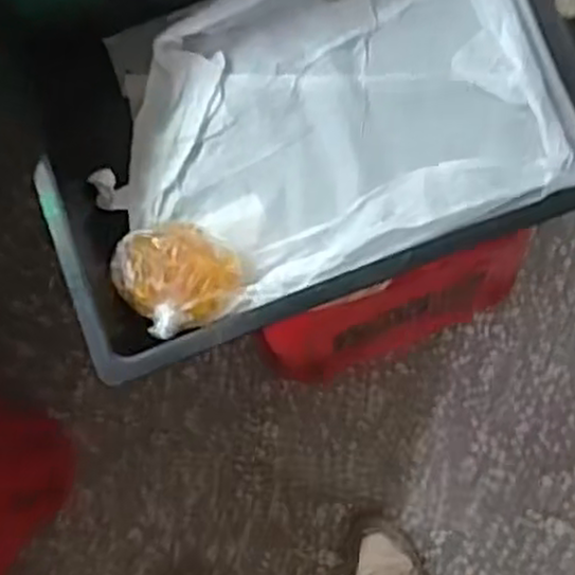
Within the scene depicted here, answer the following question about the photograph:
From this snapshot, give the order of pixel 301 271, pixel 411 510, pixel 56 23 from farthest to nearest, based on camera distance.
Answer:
pixel 411 510
pixel 56 23
pixel 301 271

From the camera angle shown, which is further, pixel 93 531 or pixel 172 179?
pixel 93 531

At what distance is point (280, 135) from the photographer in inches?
28.09

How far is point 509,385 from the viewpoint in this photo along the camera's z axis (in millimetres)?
1167

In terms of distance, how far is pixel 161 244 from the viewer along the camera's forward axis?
65.8 cm

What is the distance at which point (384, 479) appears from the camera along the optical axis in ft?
3.848

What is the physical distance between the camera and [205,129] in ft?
2.345

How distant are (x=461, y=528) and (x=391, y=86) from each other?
27.96 inches

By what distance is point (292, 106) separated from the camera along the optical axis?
2.336 ft

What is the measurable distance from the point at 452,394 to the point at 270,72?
2.090 ft

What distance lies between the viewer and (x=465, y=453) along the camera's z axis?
3.830ft

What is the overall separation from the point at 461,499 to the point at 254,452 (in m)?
0.308

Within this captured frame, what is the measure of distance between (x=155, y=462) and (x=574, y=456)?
2.019 feet

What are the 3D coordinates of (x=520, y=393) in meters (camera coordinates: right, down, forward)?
(0.343, 0.155, 1.164)

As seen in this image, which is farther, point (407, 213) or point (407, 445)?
point (407, 445)

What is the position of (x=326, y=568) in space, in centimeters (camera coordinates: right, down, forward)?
(5.7, 40.1, 116.8)

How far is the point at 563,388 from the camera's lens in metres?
1.159

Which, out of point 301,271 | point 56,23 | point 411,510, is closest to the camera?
point 301,271

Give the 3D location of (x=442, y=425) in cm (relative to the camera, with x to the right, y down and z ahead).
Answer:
(22.8, 20.2, 117.3)

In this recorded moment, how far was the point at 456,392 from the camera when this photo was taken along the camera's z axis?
1.173 meters

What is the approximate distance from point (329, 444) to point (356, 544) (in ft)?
0.475

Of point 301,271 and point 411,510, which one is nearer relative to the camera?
point 301,271

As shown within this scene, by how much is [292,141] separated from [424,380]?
572 mm
